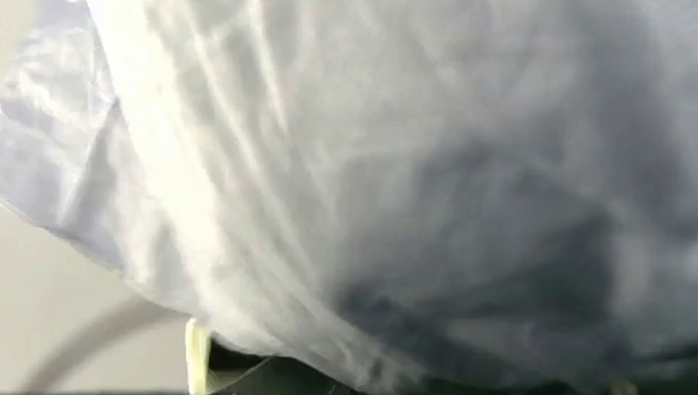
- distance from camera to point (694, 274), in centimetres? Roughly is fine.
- 6 cm
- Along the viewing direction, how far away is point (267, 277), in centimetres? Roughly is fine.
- 8 cm
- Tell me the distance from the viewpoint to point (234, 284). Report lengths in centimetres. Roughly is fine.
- 9 cm
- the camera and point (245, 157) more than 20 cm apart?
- no
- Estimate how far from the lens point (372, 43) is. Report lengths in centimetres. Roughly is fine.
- 7 cm
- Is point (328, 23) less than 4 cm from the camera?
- no
